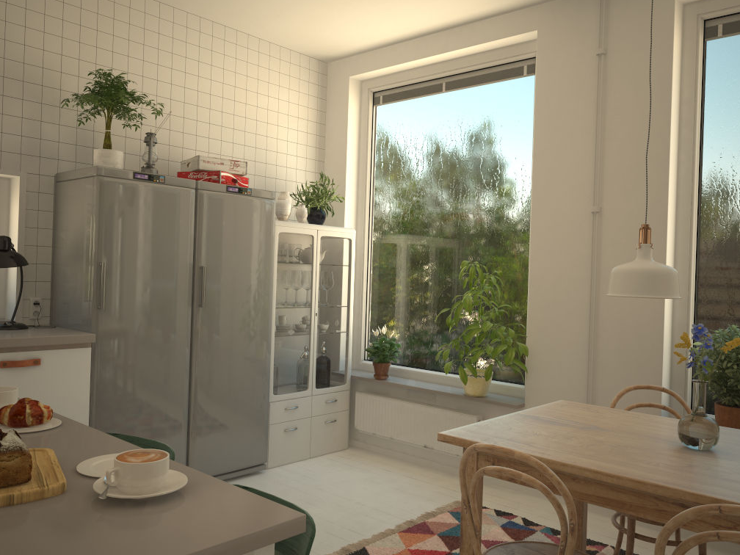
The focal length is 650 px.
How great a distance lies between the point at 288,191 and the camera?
4.81 meters

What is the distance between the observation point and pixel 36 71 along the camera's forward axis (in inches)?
137

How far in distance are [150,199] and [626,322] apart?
103 inches

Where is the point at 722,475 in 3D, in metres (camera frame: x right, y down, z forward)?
(0.95, 0.53, 1.76)

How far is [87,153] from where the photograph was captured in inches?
145

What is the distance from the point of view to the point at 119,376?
3329 millimetres

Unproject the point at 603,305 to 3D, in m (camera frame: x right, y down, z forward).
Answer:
(1.28, 0.15, 3.57)

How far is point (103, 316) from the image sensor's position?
3.26m

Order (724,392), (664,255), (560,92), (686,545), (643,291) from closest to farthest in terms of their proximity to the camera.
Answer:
1. (686,545)
2. (643,291)
3. (724,392)
4. (664,255)
5. (560,92)

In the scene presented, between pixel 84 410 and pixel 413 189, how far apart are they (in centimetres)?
262

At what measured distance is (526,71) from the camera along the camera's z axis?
162 inches

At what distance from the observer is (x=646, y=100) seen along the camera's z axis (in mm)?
3431

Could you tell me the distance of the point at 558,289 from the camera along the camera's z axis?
12.3ft

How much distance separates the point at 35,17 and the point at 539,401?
351cm

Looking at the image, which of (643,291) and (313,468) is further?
(313,468)

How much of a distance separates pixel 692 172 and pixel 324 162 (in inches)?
104

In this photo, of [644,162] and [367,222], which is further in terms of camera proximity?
[367,222]

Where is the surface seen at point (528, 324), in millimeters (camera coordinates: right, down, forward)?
(939, 281, 3870)

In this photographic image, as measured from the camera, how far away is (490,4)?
387cm

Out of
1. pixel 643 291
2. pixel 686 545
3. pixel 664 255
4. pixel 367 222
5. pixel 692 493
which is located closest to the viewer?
pixel 686 545

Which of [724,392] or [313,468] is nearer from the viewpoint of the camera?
[724,392]

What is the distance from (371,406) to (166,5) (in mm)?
2935

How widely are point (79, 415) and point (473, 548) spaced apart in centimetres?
206
